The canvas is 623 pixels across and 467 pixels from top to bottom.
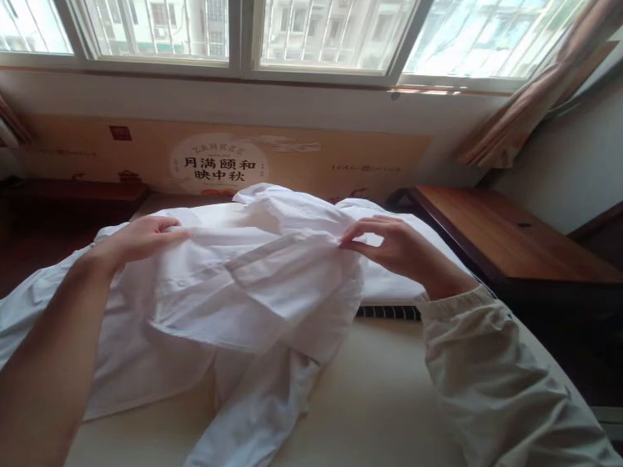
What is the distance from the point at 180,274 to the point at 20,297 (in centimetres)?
28.4

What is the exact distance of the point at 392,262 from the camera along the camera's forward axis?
1.248 ft

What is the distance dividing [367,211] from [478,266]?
2.024 ft

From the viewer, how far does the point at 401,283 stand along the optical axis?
19.40 inches

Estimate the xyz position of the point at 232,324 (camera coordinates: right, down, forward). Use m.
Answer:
(-0.100, 0.149, 0.332)

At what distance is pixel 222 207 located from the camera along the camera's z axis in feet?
2.066

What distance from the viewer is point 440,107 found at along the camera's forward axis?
130.1 centimetres

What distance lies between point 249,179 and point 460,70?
113.5 centimetres

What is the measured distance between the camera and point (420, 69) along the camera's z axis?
118.0cm

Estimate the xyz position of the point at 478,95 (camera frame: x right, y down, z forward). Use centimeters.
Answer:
(74.1, -83.9, 130.5)

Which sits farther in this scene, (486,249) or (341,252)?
(486,249)

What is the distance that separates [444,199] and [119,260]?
138.6cm

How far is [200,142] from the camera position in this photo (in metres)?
1.220

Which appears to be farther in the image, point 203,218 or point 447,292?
point 203,218

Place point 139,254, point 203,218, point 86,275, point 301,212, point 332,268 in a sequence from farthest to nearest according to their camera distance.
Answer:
point 203,218, point 301,212, point 332,268, point 139,254, point 86,275

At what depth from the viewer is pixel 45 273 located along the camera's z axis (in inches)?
15.15

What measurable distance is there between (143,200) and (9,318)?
4.180 ft

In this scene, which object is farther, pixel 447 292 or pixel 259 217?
pixel 259 217

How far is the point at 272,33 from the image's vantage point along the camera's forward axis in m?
1.186

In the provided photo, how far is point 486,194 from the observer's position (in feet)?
5.214

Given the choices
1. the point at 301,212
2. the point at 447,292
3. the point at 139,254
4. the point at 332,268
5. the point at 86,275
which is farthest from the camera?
the point at 301,212

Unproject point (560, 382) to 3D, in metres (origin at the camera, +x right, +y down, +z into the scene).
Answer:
(0.224, 0.181, 0.329)

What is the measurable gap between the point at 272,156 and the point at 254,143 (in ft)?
0.441
